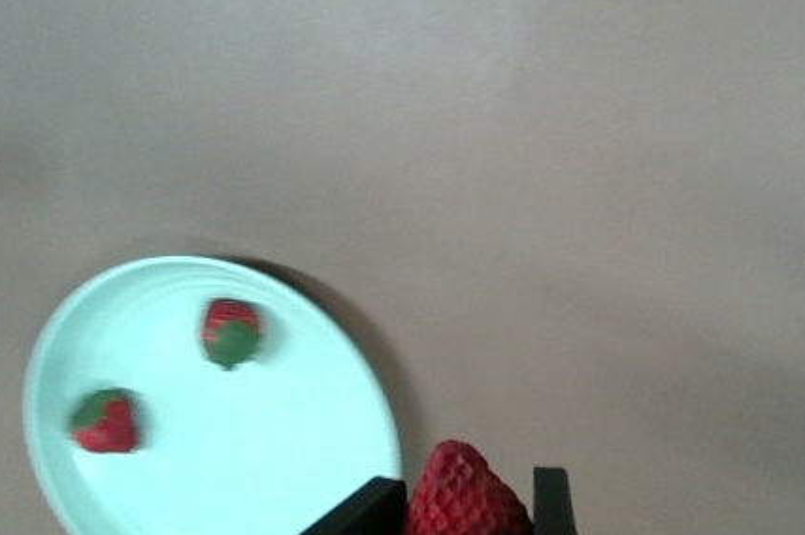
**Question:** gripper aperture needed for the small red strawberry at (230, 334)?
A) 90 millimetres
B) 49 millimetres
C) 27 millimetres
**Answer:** C)

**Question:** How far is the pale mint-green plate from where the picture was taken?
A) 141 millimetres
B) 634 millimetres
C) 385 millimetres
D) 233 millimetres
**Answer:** C)

